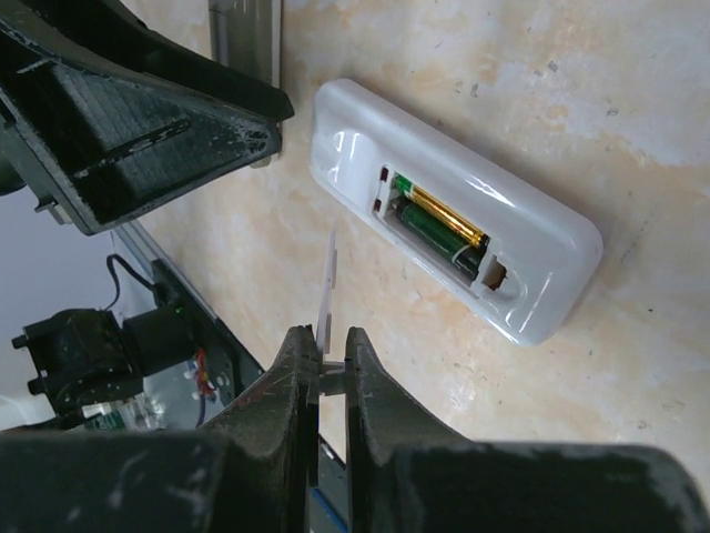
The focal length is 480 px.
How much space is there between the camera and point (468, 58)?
0.530 ft

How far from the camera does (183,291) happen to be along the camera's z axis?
0.50 meters

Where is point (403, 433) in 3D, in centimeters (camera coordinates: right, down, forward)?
(0.7, 2.5, 7.1)

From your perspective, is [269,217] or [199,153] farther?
[269,217]

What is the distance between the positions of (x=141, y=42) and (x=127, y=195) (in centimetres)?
7.7

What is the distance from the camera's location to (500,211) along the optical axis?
5.82 inches

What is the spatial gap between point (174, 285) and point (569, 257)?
0.45 metres

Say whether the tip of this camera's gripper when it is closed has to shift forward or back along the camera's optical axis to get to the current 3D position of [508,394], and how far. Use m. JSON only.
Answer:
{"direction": "forward", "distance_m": 0.047}

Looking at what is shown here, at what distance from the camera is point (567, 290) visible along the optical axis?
0.472 feet

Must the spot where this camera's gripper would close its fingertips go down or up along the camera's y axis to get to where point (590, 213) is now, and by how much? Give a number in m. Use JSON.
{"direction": "up", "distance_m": 0.037}

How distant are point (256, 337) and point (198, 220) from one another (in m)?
0.12

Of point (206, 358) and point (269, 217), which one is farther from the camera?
point (206, 358)

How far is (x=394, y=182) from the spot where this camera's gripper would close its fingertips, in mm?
64

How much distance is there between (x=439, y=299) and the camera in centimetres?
20.9

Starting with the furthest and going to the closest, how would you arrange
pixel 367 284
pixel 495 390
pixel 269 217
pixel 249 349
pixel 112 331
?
pixel 112 331 → pixel 249 349 → pixel 269 217 → pixel 367 284 → pixel 495 390

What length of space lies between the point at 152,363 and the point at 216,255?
0.14 m

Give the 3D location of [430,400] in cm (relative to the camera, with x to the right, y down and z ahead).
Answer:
(3.7, 6.6, 23.7)

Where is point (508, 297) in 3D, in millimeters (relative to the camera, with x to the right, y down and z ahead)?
(49, 10, 155)

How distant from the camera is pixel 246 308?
0.39 m

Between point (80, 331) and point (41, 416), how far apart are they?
7.8 centimetres

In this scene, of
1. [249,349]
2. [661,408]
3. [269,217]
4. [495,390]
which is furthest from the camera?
[249,349]

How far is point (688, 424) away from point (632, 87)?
0.324ft

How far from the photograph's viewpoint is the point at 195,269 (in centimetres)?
46.4

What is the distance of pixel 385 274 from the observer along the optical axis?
0.23 m

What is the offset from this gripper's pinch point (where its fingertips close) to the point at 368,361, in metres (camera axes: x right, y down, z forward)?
(0.010, 0.000, -0.038)

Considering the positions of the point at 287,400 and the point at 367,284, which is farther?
the point at 367,284

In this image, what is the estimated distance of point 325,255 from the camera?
0.890ft
